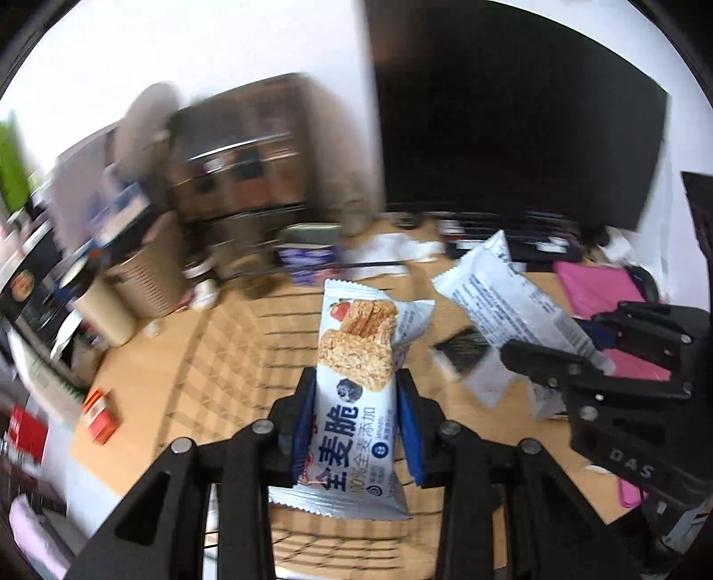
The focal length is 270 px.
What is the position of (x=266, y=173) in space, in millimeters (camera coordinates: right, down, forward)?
(-127, -189, 353)

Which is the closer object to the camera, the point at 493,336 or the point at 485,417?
the point at 493,336

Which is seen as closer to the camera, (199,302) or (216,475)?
(216,475)

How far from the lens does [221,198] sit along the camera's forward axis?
382 millimetres

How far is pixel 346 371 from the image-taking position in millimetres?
109

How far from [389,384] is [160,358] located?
41.8 cm

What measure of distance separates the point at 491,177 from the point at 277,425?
38.6 centimetres

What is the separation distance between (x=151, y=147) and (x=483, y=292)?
0.528m

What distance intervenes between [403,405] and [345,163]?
48.5 centimetres

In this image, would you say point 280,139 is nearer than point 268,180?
Yes

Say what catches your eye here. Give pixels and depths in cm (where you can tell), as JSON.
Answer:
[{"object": "snack bar", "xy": [357, 379], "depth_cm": 10.5}, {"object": "wire rack", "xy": [250, 339]}]

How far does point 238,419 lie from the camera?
288mm

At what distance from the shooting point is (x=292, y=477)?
6.7 centimetres

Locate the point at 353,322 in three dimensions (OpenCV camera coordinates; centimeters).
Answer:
(0.0, 0.8, 12.2)

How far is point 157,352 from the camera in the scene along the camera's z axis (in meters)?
0.368

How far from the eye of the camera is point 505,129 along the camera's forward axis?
10.28 inches

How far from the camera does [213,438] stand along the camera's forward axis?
27.1cm

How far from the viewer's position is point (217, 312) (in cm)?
41.6
